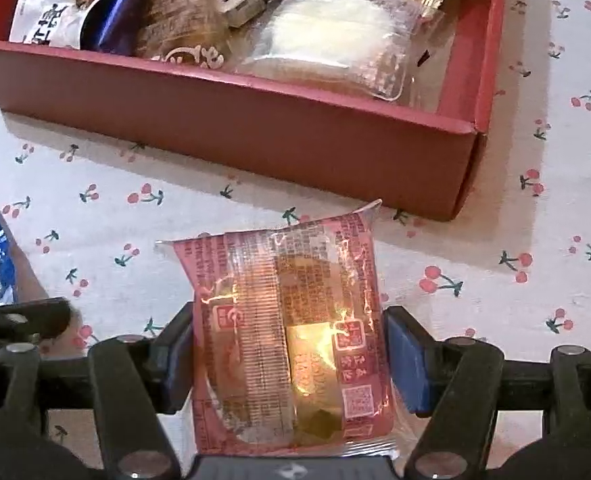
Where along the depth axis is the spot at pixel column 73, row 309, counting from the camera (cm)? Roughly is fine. ~22 cm
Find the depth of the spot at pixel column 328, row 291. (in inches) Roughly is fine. ~5 in
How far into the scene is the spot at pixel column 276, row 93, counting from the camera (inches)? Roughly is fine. ~7 in
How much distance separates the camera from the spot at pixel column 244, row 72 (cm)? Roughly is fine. ~22 cm
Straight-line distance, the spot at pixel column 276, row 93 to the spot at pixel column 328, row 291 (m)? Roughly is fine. ~0.08 m
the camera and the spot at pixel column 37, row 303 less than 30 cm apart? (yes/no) Yes
